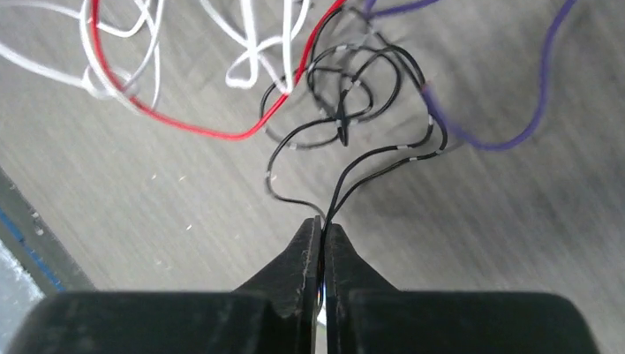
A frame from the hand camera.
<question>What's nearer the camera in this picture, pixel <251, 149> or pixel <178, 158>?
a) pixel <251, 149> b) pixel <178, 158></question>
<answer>a) pixel <251, 149></answer>
